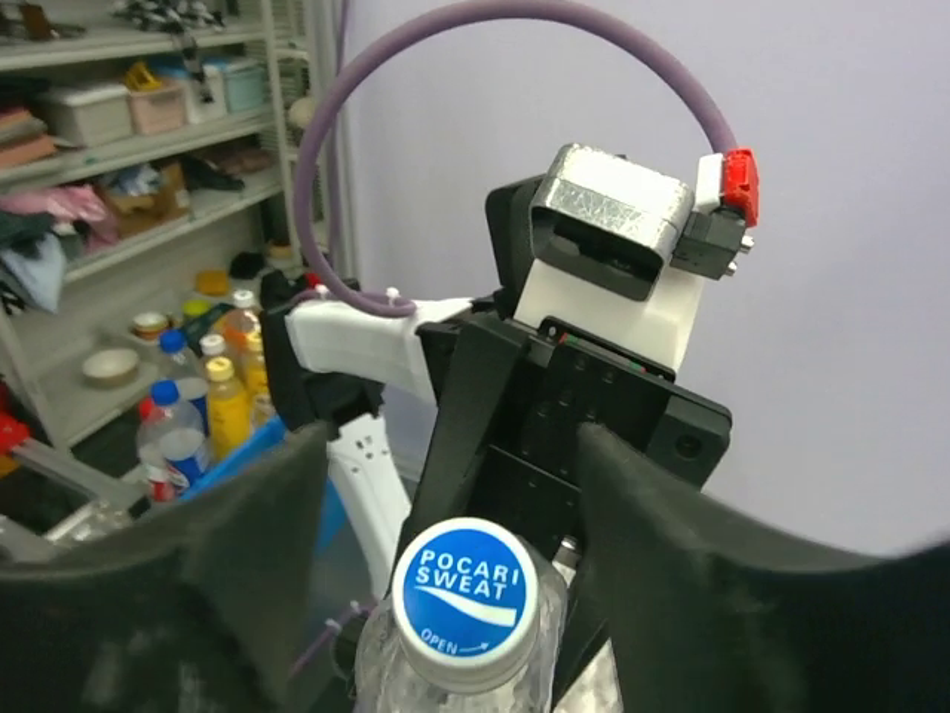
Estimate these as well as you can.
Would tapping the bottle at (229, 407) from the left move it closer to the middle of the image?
yes
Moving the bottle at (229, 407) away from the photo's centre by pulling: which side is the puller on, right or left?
left
